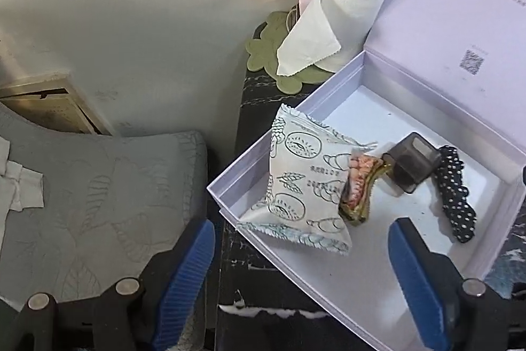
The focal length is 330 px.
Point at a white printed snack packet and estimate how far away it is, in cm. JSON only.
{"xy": [310, 156], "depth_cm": 28.2}
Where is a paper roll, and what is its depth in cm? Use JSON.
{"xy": [331, 31], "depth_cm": 36.4}
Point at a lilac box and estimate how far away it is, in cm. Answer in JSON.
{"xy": [491, 33], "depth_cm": 29.5}
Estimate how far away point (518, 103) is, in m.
0.30
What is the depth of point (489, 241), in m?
0.30
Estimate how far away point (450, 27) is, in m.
0.32
